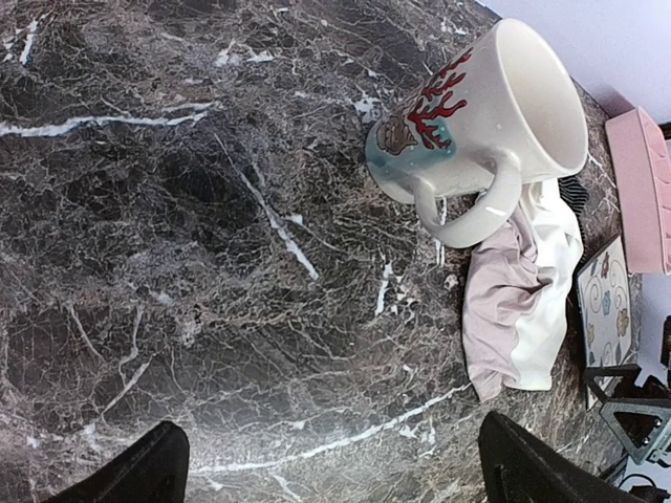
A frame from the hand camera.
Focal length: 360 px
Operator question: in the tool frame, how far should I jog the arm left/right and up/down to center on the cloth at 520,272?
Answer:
Right by 16.3 cm, then down by 4.2 cm
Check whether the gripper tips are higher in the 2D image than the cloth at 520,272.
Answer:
No
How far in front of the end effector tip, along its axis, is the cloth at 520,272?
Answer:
Approx. 18.6 cm
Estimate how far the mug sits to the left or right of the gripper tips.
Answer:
Right by 7.7 cm
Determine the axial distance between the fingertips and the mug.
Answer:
Approx. 10.0 cm
